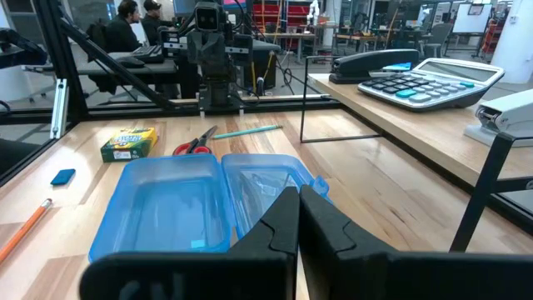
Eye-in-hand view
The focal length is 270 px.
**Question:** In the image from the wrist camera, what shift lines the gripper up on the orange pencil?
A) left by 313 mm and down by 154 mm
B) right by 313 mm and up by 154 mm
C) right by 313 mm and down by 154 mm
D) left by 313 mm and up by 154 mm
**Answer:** A) left by 313 mm and down by 154 mm

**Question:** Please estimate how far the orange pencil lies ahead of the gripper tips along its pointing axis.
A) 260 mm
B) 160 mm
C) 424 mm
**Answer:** B) 160 mm

